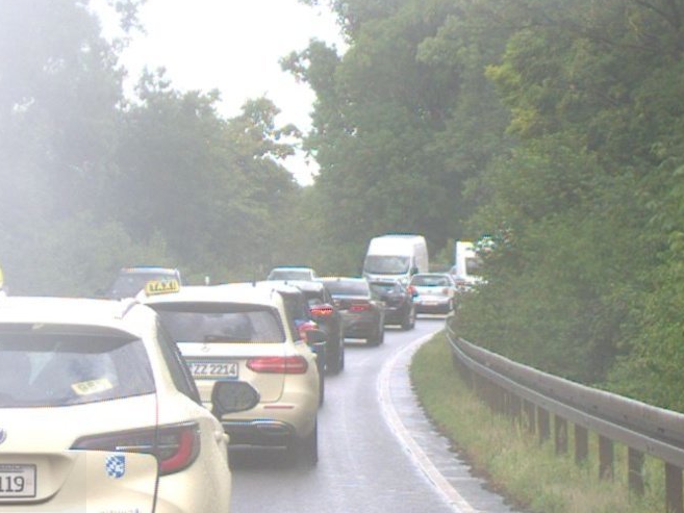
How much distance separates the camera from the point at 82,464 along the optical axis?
12.8 meters

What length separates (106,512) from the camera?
12.8 m

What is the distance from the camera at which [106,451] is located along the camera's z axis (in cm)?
1282

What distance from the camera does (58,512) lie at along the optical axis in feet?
41.9

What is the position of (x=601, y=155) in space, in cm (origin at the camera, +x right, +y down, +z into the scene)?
(499, -194, 6923)

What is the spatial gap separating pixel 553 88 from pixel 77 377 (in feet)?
189

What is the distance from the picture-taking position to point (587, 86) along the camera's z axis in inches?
2801

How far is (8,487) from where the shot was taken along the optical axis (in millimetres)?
12833

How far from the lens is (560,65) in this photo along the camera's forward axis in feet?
234

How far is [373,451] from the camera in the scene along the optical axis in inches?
1252

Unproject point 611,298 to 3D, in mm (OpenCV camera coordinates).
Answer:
(3457, 536, 46058)

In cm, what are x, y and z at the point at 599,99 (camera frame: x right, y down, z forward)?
(517, -313, 7232)

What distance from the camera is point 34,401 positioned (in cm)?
1343
